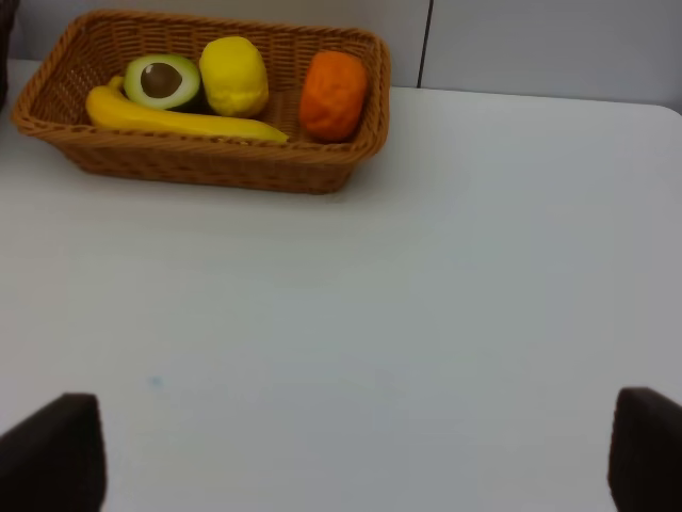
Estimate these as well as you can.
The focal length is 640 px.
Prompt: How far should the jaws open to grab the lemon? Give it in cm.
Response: 5.4

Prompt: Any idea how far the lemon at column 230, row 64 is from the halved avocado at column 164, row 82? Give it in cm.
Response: 6.0

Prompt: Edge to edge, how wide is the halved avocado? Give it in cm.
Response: 6.9

